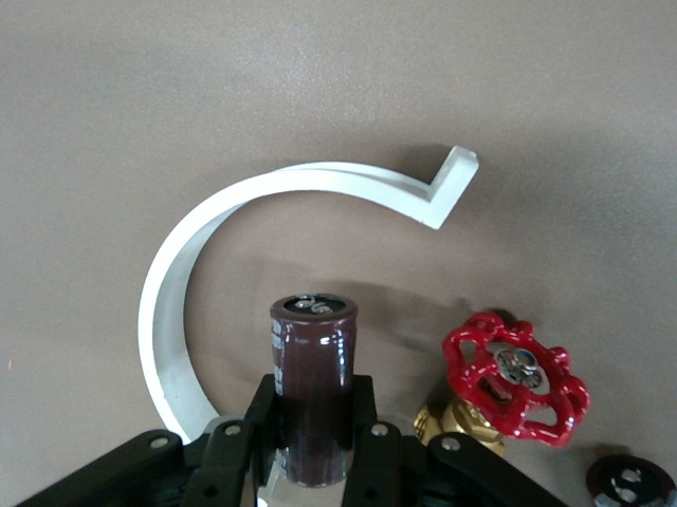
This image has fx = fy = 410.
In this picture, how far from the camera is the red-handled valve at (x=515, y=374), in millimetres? approximately 140 mm
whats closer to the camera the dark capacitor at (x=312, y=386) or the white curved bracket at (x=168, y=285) the dark capacitor
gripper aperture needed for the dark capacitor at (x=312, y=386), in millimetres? approximately 26 mm
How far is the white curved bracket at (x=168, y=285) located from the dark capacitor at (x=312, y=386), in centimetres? approximately 8.3 cm
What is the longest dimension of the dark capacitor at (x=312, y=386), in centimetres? approximately 6.5 cm
